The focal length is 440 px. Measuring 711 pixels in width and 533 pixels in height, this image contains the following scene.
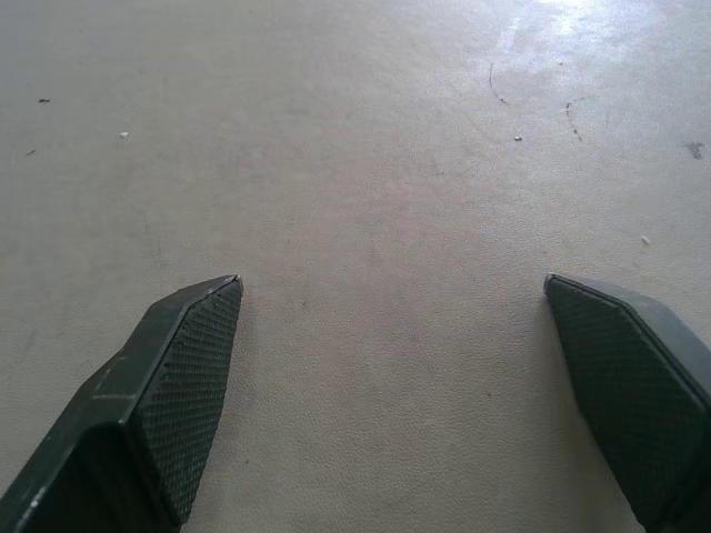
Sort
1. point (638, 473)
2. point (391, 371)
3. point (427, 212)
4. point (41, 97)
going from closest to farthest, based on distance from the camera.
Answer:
1. point (638, 473)
2. point (391, 371)
3. point (427, 212)
4. point (41, 97)

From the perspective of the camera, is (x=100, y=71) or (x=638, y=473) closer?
(x=638, y=473)

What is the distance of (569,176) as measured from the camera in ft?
0.406

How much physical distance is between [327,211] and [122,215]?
5.7 cm

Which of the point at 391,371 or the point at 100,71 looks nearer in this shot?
the point at 391,371

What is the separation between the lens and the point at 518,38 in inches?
6.09

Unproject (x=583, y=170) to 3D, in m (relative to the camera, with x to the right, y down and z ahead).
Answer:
(0.065, -0.028, 0.125)

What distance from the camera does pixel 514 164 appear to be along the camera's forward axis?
0.414ft

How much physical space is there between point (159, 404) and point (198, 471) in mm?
17

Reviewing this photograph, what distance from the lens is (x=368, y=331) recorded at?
101 millimetres

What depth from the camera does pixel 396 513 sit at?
0.272 feet

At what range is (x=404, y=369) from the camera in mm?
96

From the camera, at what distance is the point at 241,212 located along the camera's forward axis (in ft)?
0.395

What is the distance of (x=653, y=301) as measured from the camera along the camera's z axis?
0.243 ft

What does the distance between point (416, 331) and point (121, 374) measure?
61 mm

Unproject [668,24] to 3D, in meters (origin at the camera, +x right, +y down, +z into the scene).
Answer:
(0.113, -0.088, 0.156)

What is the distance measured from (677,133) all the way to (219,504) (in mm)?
158

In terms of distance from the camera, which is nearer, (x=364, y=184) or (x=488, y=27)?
(x=364, y=184)

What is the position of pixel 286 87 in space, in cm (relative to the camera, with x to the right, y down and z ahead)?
(-2.3, -6.1, 14.6)

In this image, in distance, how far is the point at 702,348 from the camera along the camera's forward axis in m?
0.064

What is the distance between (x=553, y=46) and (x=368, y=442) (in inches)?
5.77

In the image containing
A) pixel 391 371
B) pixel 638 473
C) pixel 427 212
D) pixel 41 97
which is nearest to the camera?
pixel 638 473

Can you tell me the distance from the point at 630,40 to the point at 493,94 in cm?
5.9
